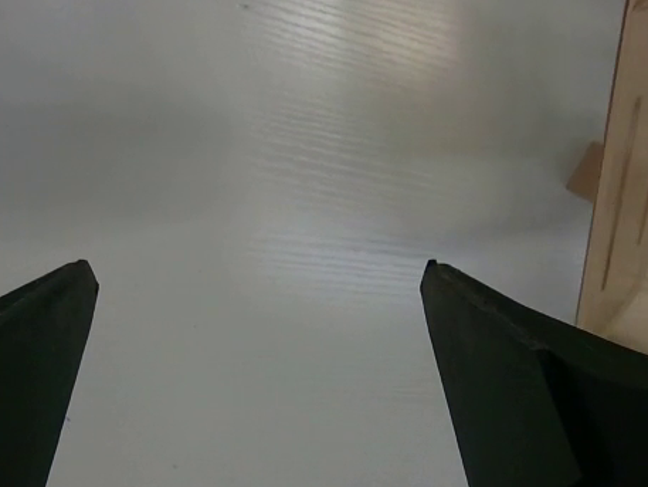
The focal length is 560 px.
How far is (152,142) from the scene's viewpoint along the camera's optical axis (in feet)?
0.787

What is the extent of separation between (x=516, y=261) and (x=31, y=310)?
0.910 feet

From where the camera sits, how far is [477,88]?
274mm

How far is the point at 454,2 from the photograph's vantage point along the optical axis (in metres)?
0.252

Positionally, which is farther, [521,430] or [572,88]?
[572,88]

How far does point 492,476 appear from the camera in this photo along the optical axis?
0.109 meters

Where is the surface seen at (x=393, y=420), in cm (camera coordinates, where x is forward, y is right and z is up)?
(35.8, 4.3, -11.0)

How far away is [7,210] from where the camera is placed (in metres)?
0.234

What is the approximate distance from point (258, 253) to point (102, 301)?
0.080m

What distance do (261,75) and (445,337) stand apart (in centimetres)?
15.4

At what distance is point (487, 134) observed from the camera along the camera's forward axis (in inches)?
11.30

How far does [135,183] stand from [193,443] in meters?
0.161

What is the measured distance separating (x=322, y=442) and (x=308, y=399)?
3.7 cm

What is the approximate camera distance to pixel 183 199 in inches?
10.07

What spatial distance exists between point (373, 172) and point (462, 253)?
0.250 feet

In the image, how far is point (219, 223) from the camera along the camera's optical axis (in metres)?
0.266

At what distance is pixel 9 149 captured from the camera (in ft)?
0.734

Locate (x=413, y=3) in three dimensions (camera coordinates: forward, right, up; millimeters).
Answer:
(246, 40, 108)

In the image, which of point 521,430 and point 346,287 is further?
point 346,287

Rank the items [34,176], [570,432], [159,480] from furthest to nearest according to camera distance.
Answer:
[159,480]
[34,176]
[570,432]

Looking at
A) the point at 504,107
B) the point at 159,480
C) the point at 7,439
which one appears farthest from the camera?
the point at 159,480

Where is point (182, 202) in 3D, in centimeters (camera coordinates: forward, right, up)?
(25.6, -6.7, 1.9)
